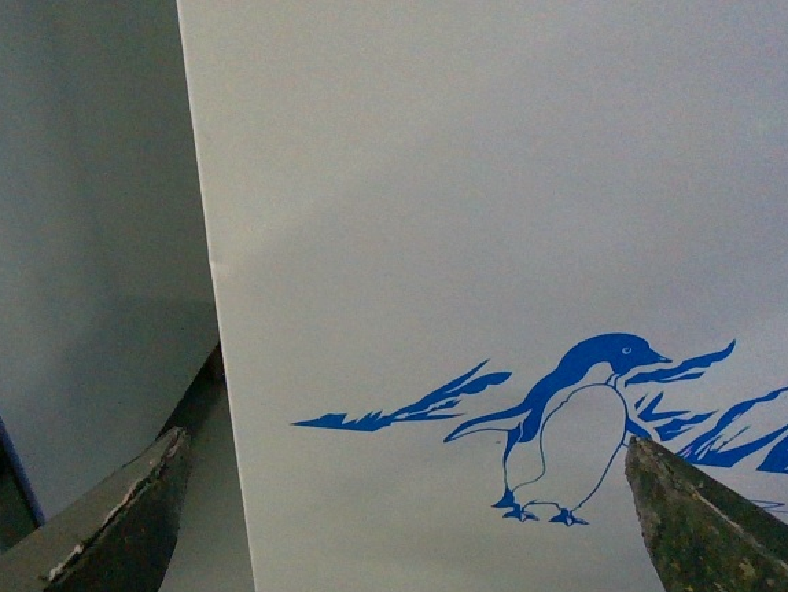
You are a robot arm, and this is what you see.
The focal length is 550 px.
<question>If I wanted my jaws lined up with the penguin decal seen at (578, 433), how far would I slide sideways? Report lengths in inches. Return JSON. Positive means left.</question>
<answer>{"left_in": -4.0}</answer>
<question>how far forward must the claw go to be level with the penguin decal seen at (578, 433)
Report lengths in inches. Return JSON.</question>
<answer>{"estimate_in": 5.4}</answer>
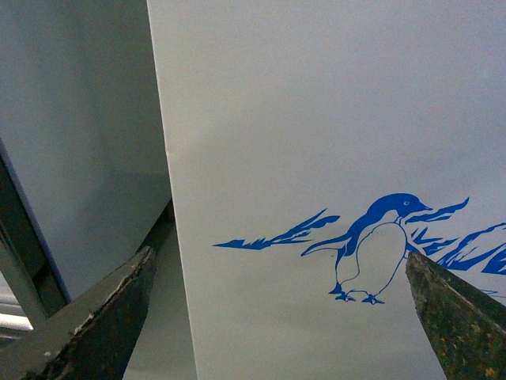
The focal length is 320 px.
<question>If I wanted my jaws lined up with the penguin decal seen at (376, 245), how far would I slide sideways? Report lengths in inches. Return JSON. Use signs: + is left.</question>
<answer>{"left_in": -3.9}</answer>
<question>how far forward must the claw go to be level with the dark post seen at (20, 229)
Report lengths in inches. Return JSON.</question>
<answer>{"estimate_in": 9.7}</answer>
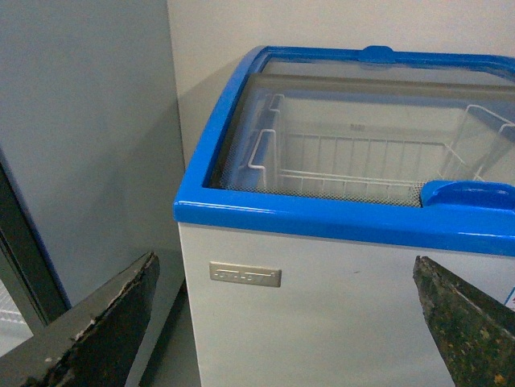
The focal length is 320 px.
<question>If I wanted my jaws lined up with the fridge seen at (322, 220), how far would I slide sideways? Report lengths in inches. Return JSON. Positive means left.</question>
<answer>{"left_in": -1.8}</answer>
<question>how far forward must the claw go to be level with the fridge seen at (322, 220)
Report lengths in inches. Return JSON.</question>
<answer>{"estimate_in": 5.7}</answer>
